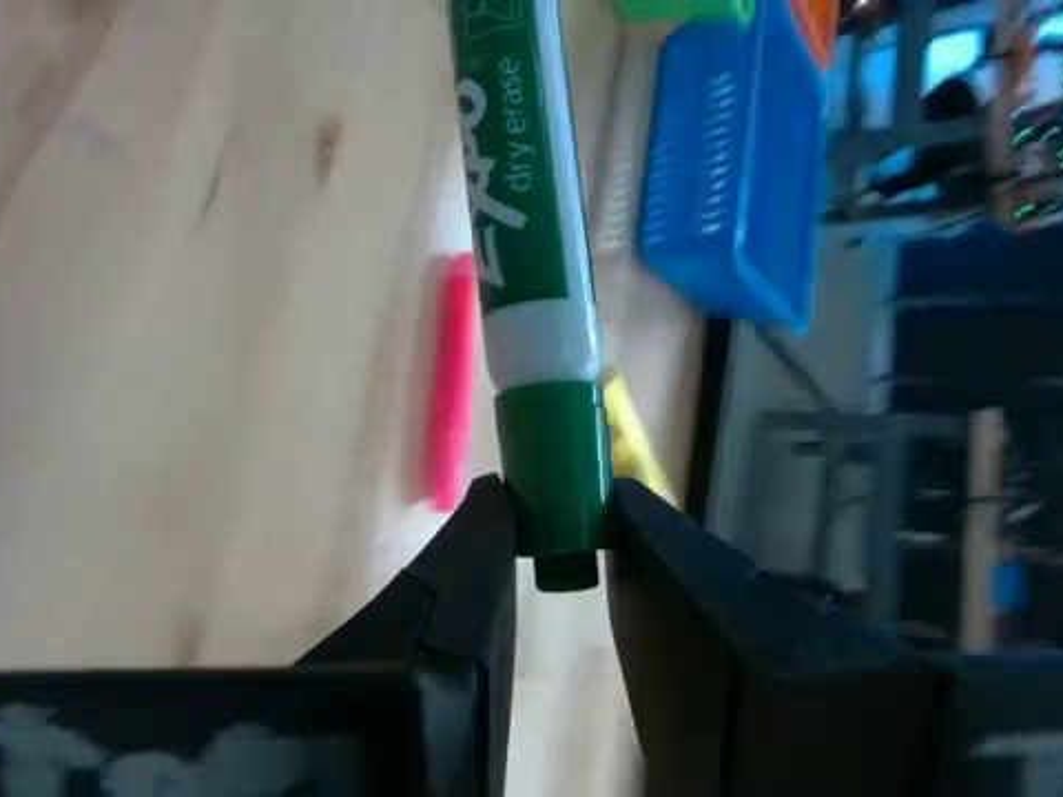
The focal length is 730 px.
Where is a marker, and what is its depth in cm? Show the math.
Position in the image: (519, 213)
Edge pixels: (479, 300), (591, 285)
Size in the image = √((591 − 479)² + (300 − 285)²) = 113 px
Real size ≈ 1.6 cm
Depth = focal length × real size / size in the image = 730 × 1.6 / 113 = 10.3 cm
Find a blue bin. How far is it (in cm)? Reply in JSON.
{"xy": [740, 156], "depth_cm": 32.2}
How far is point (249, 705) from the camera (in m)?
0.035
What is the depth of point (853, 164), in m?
3.142
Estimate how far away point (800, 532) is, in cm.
314.0
